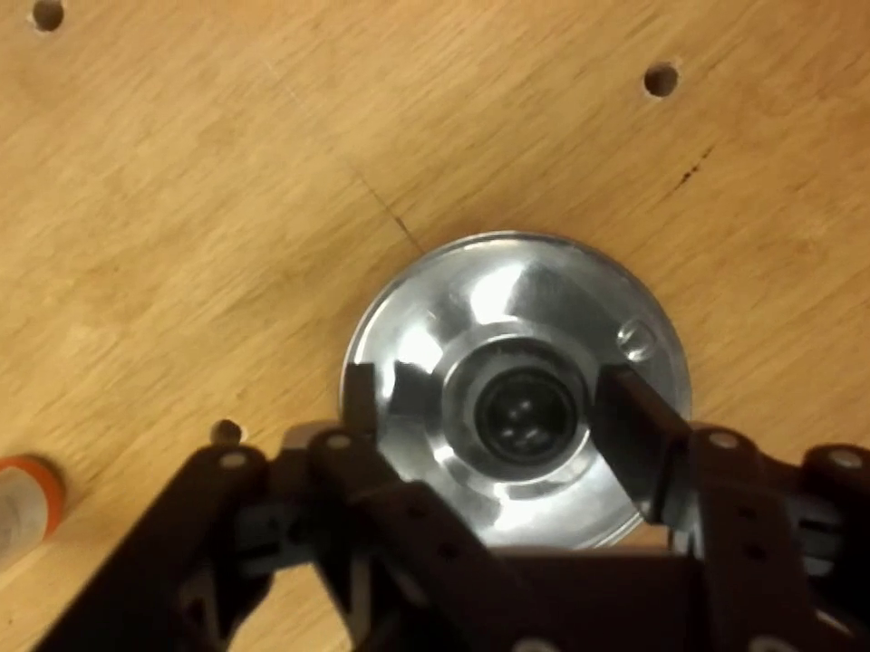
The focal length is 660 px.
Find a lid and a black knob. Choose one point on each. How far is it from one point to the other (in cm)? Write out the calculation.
Lid: at (507, 285), depth ≈ 17.9 cm
Black knob: at (527, 415), depth ≈ 17.3 cm
Gap in the image plane ≈ 3.4 cm
Depth gap = 17.9 − 17.3 = 0.6 cm
Distance = √(gap in the image plane² + depth gap²) = √(3.4² + 0.6²) = 3.5 cm
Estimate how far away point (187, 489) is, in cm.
10.7
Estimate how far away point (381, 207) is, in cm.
19.1
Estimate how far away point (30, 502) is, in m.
0.18
